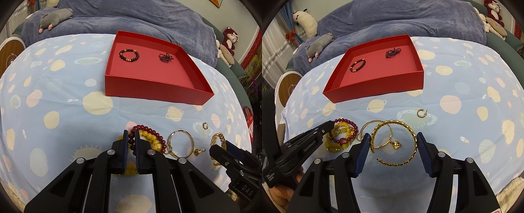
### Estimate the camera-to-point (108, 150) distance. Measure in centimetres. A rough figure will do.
8 cm.

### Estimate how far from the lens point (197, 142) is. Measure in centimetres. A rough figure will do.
16 cm.

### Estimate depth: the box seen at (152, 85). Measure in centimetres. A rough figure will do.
15 cm.

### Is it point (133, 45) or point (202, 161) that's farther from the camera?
Point (133, 45).

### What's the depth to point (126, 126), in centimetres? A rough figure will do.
15 cm.

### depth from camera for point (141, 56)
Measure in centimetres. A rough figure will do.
27 cm.

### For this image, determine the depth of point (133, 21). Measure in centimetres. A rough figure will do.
69 cm.

